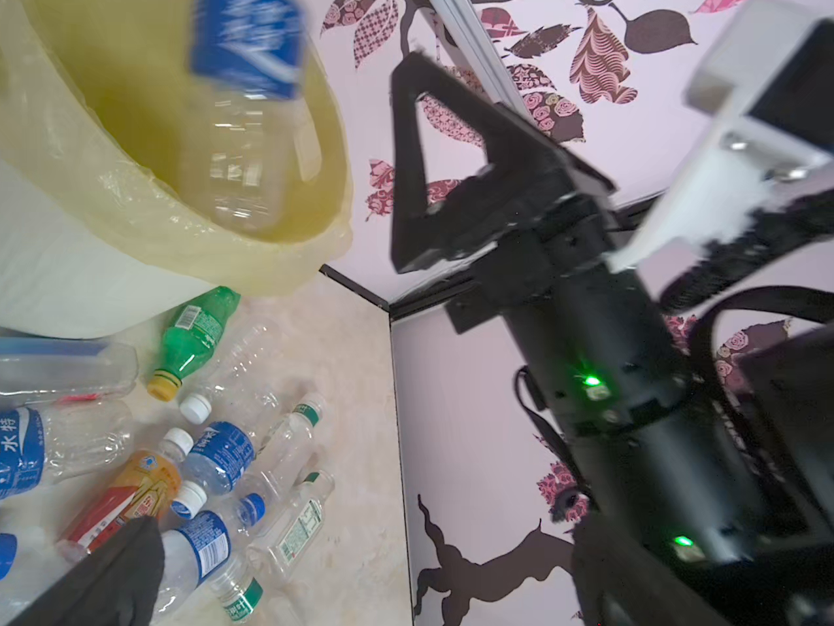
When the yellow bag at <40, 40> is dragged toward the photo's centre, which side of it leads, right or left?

right

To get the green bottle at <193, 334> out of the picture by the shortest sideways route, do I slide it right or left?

left

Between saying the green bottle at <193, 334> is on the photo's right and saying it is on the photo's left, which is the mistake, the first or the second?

the first

